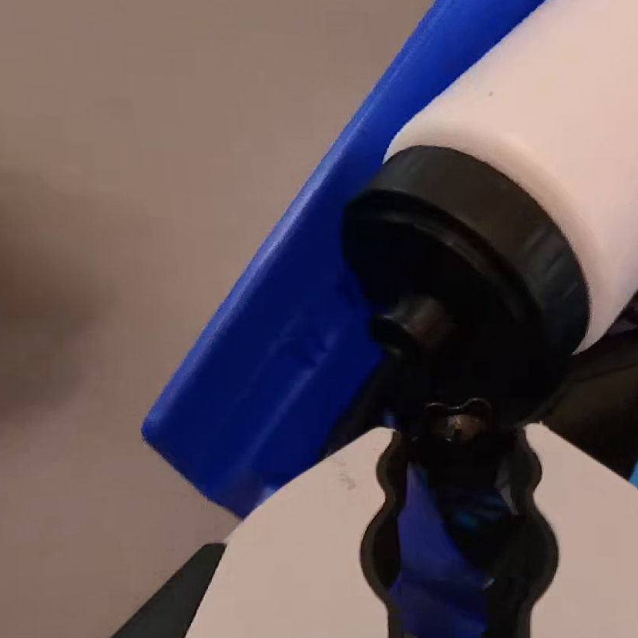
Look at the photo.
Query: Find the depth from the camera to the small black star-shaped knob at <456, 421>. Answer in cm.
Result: 12.9 cm.
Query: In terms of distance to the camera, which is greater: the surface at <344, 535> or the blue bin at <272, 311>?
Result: The blue bin at <272, 311>.
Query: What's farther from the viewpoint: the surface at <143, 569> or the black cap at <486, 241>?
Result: The surface at <143, 569>.
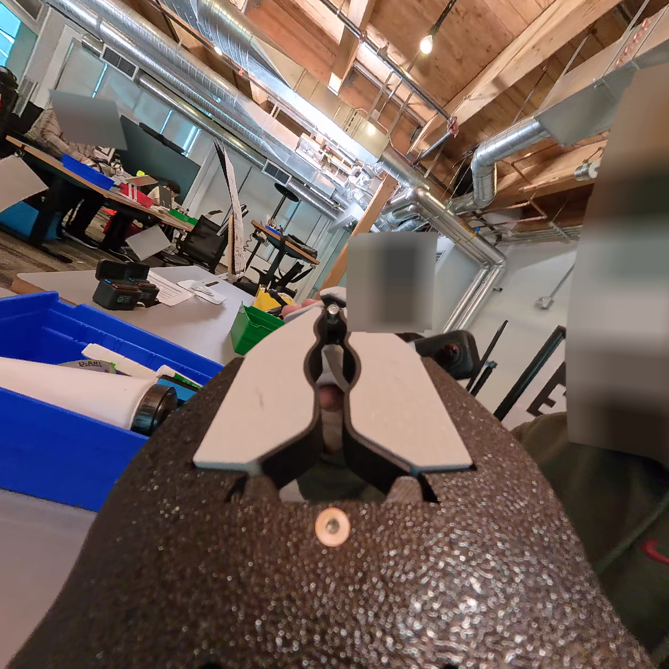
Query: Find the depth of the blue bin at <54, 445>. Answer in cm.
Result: 23.6 cm.
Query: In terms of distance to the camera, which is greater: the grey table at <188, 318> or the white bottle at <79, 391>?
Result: The grey table.
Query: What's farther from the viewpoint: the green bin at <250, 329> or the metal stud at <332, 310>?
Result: The green bin.
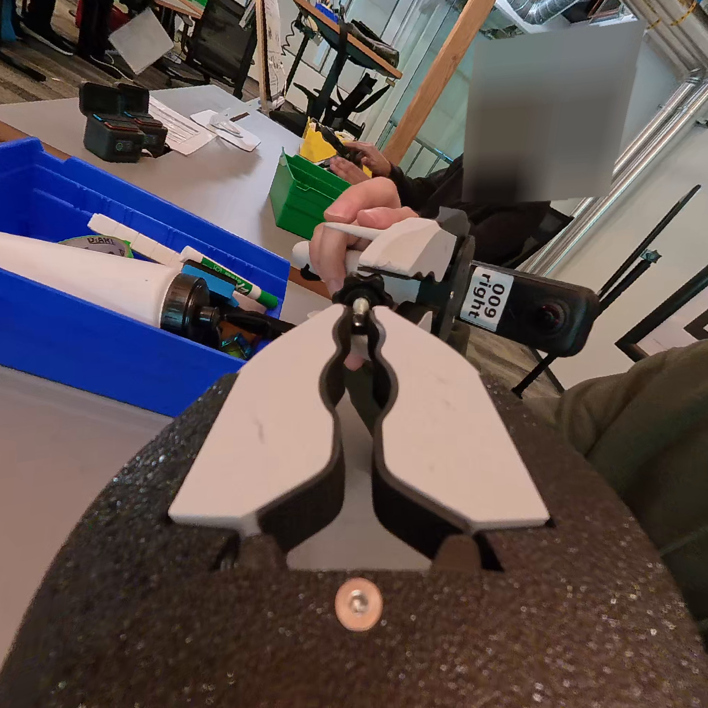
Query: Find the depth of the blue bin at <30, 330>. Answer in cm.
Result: 28.3 cm.
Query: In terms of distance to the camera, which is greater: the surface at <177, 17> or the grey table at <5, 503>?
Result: The surface at <177, 17>.
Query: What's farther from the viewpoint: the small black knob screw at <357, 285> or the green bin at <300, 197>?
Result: The green bin.
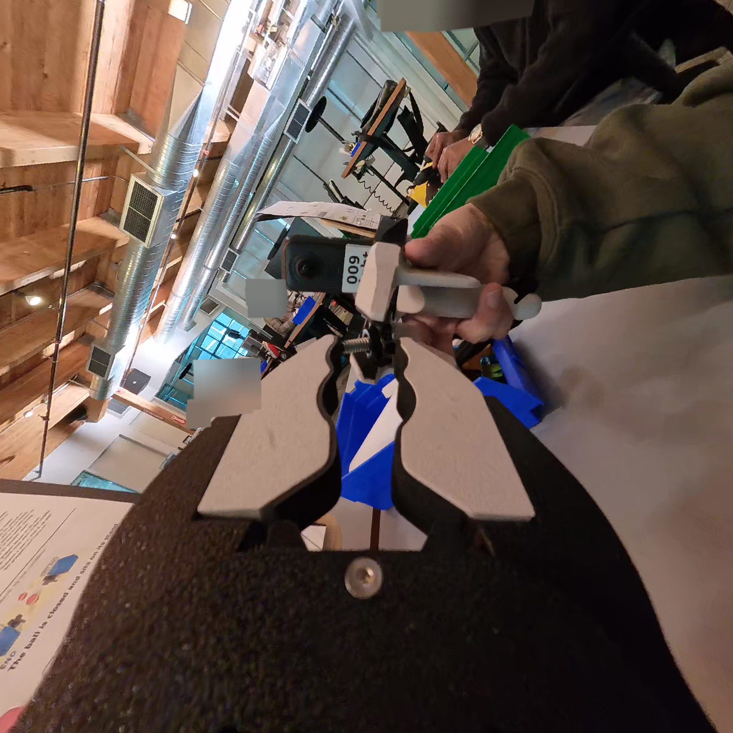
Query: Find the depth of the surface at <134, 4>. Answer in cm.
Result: 271.8 cm.
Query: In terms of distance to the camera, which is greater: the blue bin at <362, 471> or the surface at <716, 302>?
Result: The blue bin at <362, 471>.
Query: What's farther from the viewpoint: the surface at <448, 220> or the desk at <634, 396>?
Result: The desk at <634, 396>.
